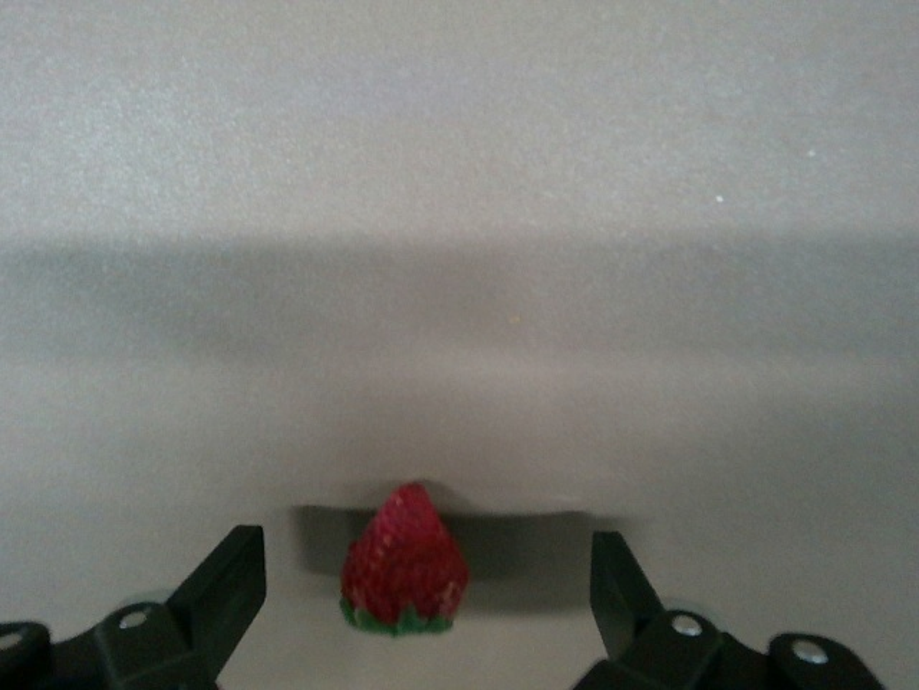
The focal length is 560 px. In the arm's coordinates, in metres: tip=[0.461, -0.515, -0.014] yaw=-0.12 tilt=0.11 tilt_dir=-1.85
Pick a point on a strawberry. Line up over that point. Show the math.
Strawberry: at (404, 574)
Going straight down, the gripper lands at: (429, 561)
Offset right in the picture ~ -0.003 m
Offset up in the picture ~ 0.012 m (measured parallel to the ground, though from here the point appears below the landing spot)
Picture right, in the arm's axes = (cos(yaw), sin(yaw)) = (cos(-0.12), sin(-0.12)) = (0.993, -0.120)
Picture up, in the arm's axes = (-sin(yaw), cos(yaw)) = (0.120, 0.993)
Move = offset right * picture right + offset up * picture up = -0.003 * (0.993, -0.120) + 0.012 * (0.120, 0.993) = (-0.002, 0.012) m
Goal = tip + move = (0.461, -0.515) + (-0.002, 0.012) = (0.459, -0.503) m
Length of the move = sqrt((-0.002)**2 + 0.012**2) = 0.012 m
Lined up already (within 0.02 m)? 0.012 < 0.02, so yes
